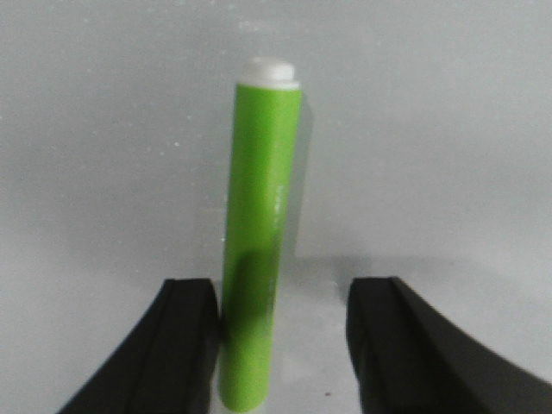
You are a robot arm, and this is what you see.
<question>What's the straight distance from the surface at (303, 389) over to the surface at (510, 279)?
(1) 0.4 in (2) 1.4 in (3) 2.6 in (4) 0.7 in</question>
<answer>(3)</answer>
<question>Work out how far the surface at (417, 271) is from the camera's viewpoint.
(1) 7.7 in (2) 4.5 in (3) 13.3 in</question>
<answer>(2)</answer>
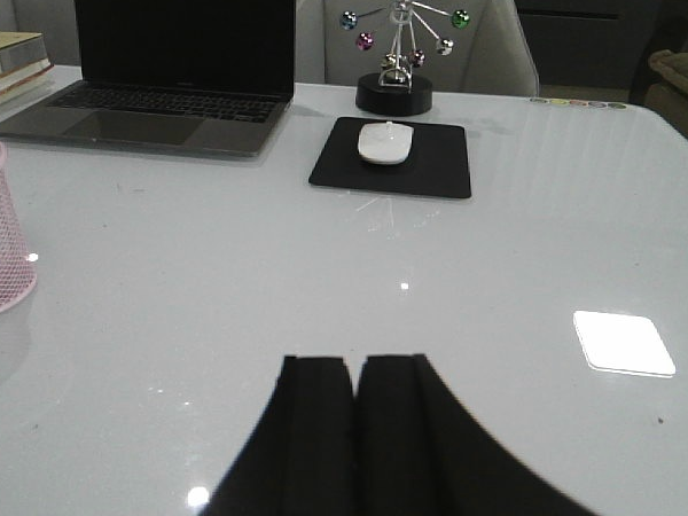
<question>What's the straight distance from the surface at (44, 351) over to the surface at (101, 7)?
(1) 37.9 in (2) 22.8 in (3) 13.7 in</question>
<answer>(2)</answer>
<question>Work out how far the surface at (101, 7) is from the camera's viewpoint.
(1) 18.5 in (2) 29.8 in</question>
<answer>(2)</answer>
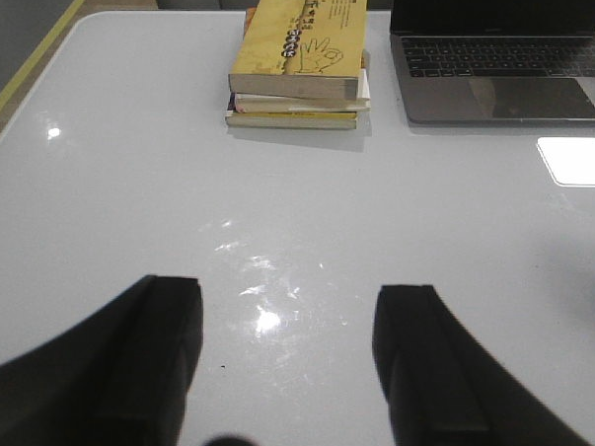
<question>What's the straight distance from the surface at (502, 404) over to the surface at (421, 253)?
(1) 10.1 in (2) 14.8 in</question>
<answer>(2)</answer>
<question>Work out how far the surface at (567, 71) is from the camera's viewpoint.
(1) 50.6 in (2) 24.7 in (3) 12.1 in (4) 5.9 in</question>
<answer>(2)</answer>
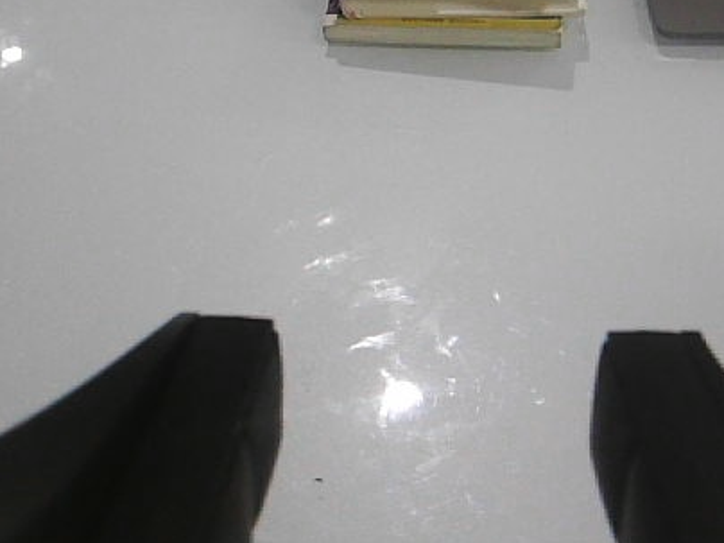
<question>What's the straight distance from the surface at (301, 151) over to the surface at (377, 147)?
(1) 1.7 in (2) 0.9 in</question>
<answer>(1)</answer>
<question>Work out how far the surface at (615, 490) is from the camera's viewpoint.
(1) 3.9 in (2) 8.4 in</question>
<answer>(1)</answer>
